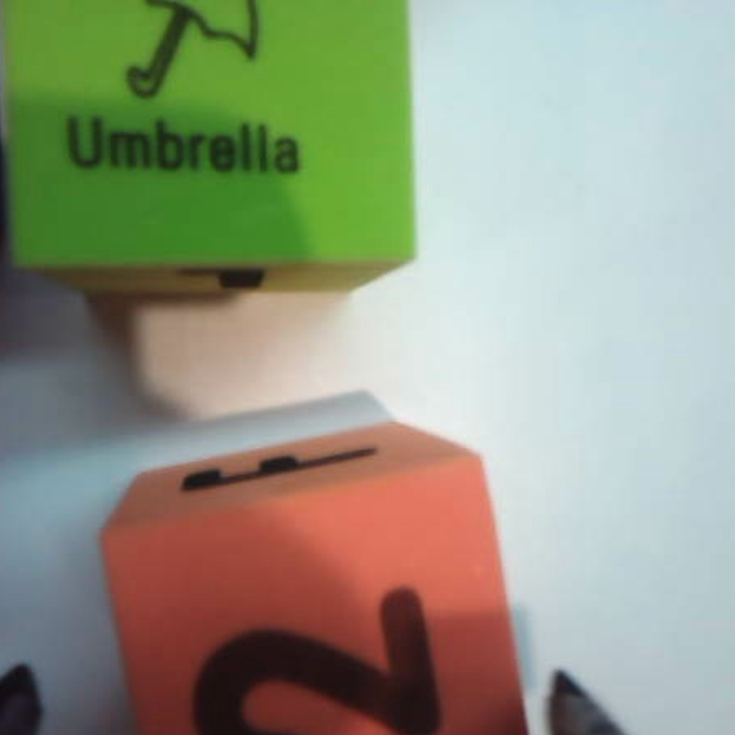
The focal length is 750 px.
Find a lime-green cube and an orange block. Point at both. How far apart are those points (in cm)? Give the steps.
Lime-green cube: pixel (203, 144), depth: about 9.3 cm
Orange block: pixel (308, 589), depth: about 9.2 cm
Difference in the image plane: about 5.7 cm
Depth difference = 9.3 - 9.2 = 0.1 cm
Total distance = sqrt(difference in the image plane^2 + depth difference^2) = sqrt(5.7^2 + 0.1^2) = 5.7 cm
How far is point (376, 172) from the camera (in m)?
0.098
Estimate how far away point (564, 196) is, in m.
0.155
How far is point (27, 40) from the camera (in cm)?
8.9
